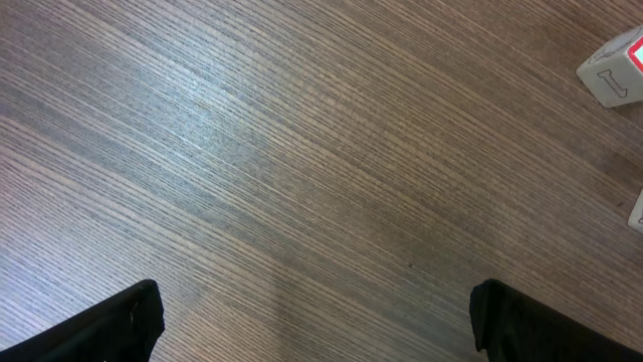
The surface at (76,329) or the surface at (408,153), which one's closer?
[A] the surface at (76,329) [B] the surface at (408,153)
A

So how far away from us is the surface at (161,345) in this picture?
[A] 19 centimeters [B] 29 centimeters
A

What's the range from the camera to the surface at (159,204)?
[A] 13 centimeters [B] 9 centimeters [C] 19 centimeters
C

